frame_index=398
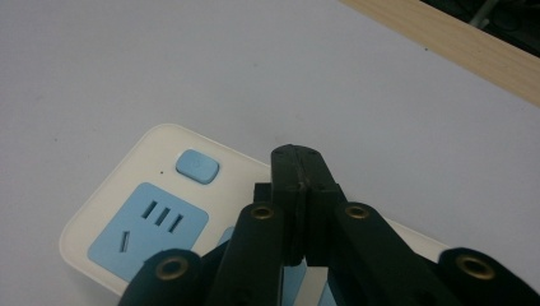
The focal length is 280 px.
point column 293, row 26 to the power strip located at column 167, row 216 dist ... 7.1 inches
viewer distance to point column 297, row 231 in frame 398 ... 3.2 inches
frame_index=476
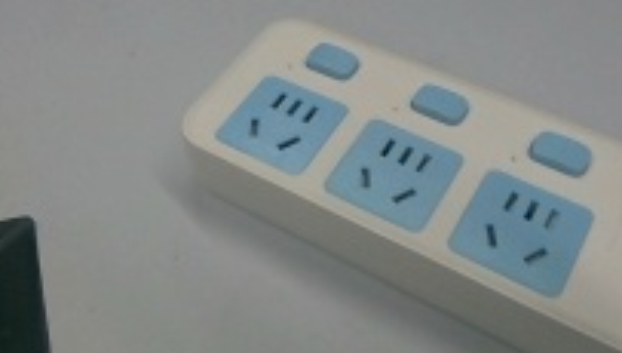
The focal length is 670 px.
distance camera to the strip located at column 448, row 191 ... 8.0 inches
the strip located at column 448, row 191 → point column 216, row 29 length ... 5.6 inches
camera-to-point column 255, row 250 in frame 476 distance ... 9.0 inches
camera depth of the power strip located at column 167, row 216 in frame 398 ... 4.3 inches
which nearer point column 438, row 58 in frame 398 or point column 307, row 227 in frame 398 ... point column 307, row 227 in frame 398
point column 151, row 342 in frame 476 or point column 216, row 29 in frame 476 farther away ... point column 216, row 29 in frame 476
